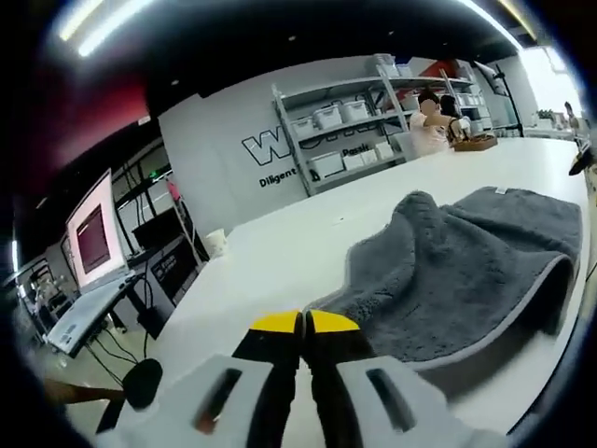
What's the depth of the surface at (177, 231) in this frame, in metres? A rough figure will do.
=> 2.40 metres
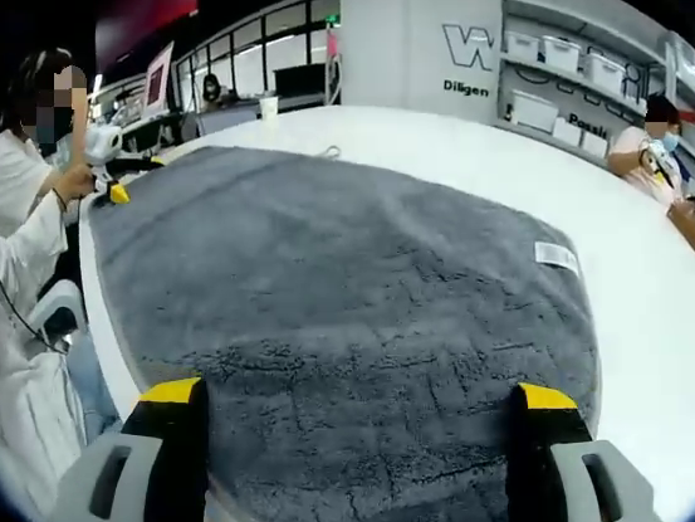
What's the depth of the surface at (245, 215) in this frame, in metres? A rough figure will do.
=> 0.24 metres
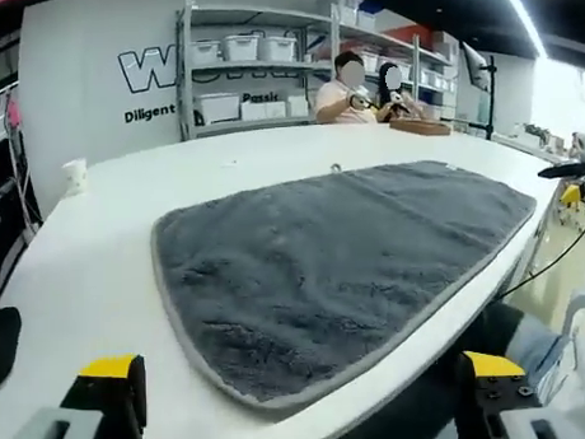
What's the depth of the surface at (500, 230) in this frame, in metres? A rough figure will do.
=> 0.30 metres
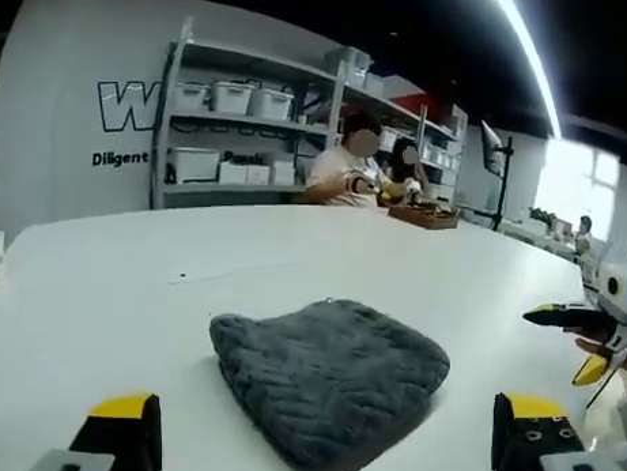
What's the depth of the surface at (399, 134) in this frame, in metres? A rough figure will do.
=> 3.41 metres
